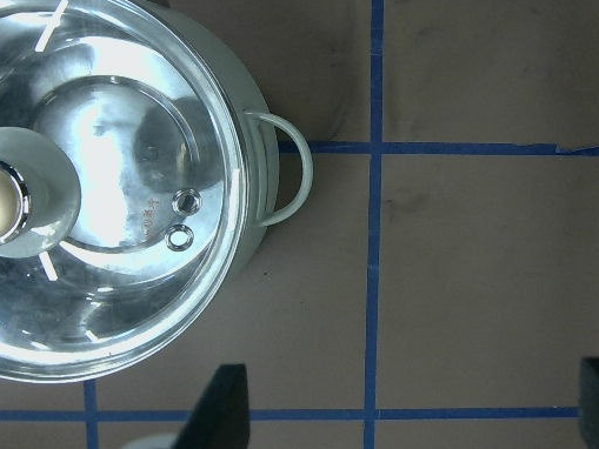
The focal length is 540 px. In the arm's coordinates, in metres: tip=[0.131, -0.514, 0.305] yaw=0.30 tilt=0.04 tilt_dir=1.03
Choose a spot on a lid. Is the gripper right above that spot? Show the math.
Lid: pixel (90, 73)
Spot straight below the gripper: (372, 214)
Offset right in the picture ≈ -0.202 m
Offset up in the picture ≈ 0.116 m
Picture right, in the arm's axes = (cos(yaw), sin(yaw)) = (cos(0.30), sin(0.30)) = (0.955, 0.296)
Picture up, in the arm's axes = (-sin(yaw), cos(yaw)) = (-0.296, 0.955)
Move = offset right × picture right + offset up × picture up = -0.202 × (0.955, 0.296) + 0.116 × (-0.296, 0.955) = (-0.227, 0.051) m
New position = tip + move = (0.131, -0.514) + (-0.227, 0.051) = (-0.096, -0.463) m
Distance to move = √((-0.227)² + 0.051²) = 0.233 m
Lined up (within 0.02 m)? 0.233 ≥ 0.02, so no
